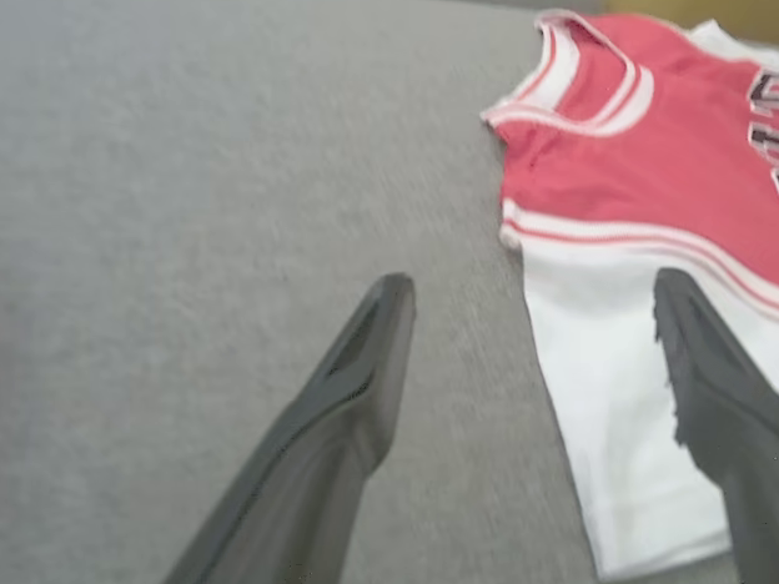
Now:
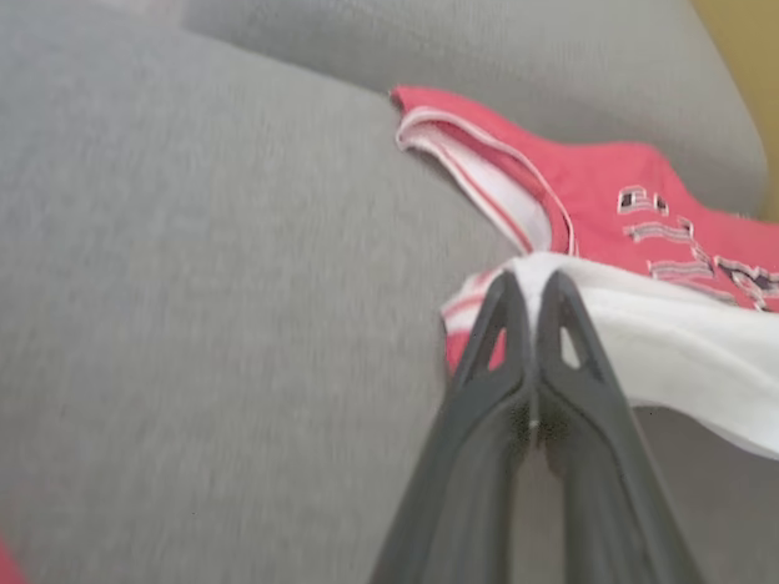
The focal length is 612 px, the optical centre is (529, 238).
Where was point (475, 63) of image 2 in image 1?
out of view
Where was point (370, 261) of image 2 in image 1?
[48, 26]
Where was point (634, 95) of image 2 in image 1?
out of view
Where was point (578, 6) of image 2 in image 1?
out of view
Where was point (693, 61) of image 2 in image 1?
out of view
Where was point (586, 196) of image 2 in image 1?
out of view
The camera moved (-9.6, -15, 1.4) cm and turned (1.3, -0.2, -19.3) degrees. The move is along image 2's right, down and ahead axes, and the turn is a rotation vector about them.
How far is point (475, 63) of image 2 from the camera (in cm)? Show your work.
In image 1: out of view, so can't triangulate
Depth ~ 46.6 cm
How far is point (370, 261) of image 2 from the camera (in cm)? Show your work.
In image 1: (48, 26)
Lens distortion: too large to triangulate
Depth ~ 23.1 cm
